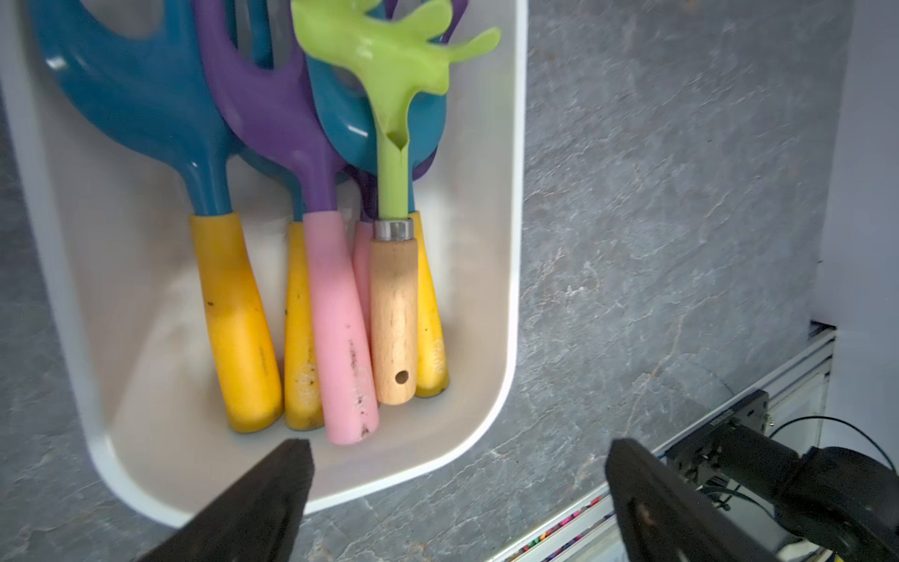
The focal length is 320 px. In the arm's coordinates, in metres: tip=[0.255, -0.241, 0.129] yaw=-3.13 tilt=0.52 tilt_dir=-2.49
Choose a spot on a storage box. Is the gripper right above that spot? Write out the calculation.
Storage box: at (512, 244)
Where the gripper would land: (395, 363)
Error right in the picture: about 0.055 m
Error up in the picture: about 0.054 m
Picture right, in the arm's axes = (cos(yaw), sin(yaw)) = (cos(-3.13), sin(-3.13)) = (-1.000, -0.012)
Picture up, in the arm's axes = (-sin(yaw), cos(yaw)) = (0.012, -1.000)
Move = error right * picture right + error up * picture up = 0.055 * (-1.000, -0.012) + 0.054 * (0.012, -1.000) = (-0.054, -0.055) m
New position = tip + move = (0.255, -0.241) + (-0.054, -0.055) = (0.201, -0.296) m
Distance to move = sqrt((-0.054)^2 + (-0.055)^2) = 0.077 m
Lined up (within 0.02 m)? 0.077 >= 0.02, so no
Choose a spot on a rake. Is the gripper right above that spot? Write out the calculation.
Rake: at (392, 63)
Where the gripper would land: (395, 363)
Error right in the picture: about -0.003 m
Error up in the picture: about 0.118 m
Picture right, in the arm's axes = (cos(yaw), sin(yaw)) = (cos(-3.13), sin(-3.13)) = (-1.000, -0.012)
Picture up, in the arm's axes = (-sin(yaw), cos(yaw)) = (0.012, -1.000)
Move = error right * picture right + error up * picture up = -0.003 * (-1.000, -0.012) + 0.118 * (0.012, -1.000) = (0.004, -0.118) m
New position = tip + move = (0.255, -0.241) + (0.004, -0.118) = (0.259, -0.359) m
Distance to move = sqrt(0.004^2 + (-0.118)^2) = 0.118 m
Lined up (within 0.02 m)? 0.118 >= 0.02, so no
